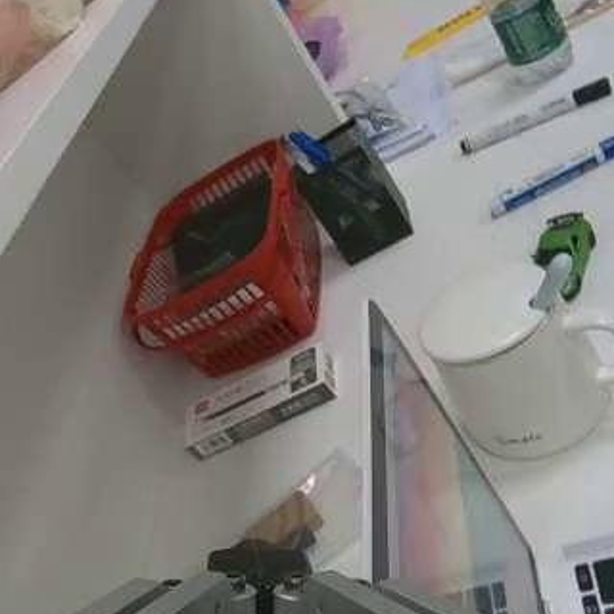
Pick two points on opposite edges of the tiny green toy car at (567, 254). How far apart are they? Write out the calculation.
Physical span ≈ 3.9 cm
Edges: (537, 244), (588, 261)
Apparent span = √((588 - 537)² + (261 - 244)²) = 54 px
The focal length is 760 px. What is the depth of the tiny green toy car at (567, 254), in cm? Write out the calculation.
Distance = focal length × physical span / apparent span = 760 × 3.9 / 54 = 54.9 cm
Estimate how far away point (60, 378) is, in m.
0.647
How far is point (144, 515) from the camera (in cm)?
67.0
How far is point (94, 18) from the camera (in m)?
0.454
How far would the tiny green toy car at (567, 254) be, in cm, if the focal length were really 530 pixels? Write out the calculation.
Distance = focal length × physical span / apparent span = 530 × 3.9 / 54 = 38.3 cm
